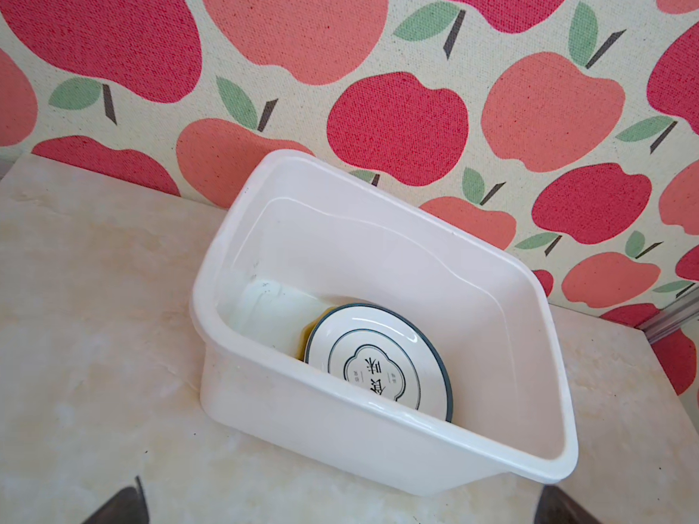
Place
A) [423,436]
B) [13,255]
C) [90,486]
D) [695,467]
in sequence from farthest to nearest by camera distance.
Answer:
[695,467] > [13,255] > [90,486] > [423,436]

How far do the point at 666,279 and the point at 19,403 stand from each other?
39.01 inches

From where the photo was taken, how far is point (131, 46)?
0.422 metres

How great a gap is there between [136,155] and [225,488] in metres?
0.388

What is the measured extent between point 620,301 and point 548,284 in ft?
0.601

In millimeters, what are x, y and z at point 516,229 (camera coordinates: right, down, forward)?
(268, -48, 657)

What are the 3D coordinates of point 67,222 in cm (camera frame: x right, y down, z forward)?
(-33.0, -4.2, 45.9)

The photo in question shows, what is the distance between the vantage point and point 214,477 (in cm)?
36.5

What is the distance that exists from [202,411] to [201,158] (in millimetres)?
297

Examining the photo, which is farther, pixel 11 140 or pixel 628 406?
pixel 628 406

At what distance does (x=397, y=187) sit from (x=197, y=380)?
355 mm

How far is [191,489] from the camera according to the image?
13.90 inches

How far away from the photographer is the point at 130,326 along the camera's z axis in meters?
0.417

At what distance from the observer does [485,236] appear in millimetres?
663

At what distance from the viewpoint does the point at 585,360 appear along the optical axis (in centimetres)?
70.2

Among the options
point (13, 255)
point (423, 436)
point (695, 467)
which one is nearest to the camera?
point (423, 436)

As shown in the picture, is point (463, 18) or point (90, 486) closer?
point (90, 486)

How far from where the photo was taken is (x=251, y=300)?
1.623 ft

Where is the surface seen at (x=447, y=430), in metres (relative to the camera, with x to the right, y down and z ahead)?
(0.069, 0.113, 0.285)

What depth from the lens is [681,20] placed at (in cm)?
45.7

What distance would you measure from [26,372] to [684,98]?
78.9 cm

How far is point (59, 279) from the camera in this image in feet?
1.363

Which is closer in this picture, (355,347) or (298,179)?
(298,179)
